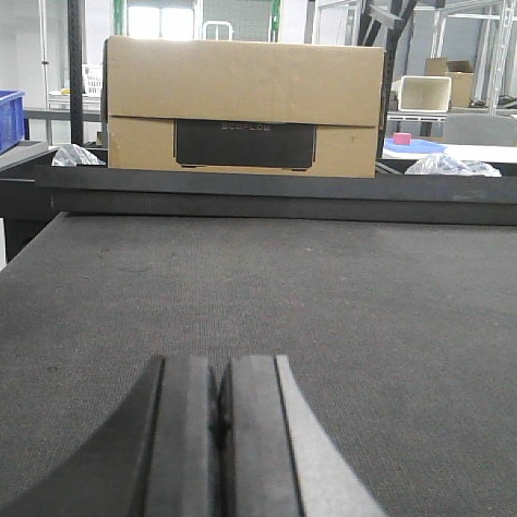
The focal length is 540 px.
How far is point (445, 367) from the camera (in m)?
0.457
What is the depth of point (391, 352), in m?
0.478
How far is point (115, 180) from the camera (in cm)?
86.5
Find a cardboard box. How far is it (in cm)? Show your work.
Position in the image: (205, 106)
Edge pixels: (108, 101), (378, 113)
Span in the image = √((378 − 108)² + (113 − 101)²) = 270 px
Actual span ≈ 43.8 cm
Distance from the camera = focal length × actual span ÷ span in the image = 540 × 43.8 ÷ 270 = 87.6 cm
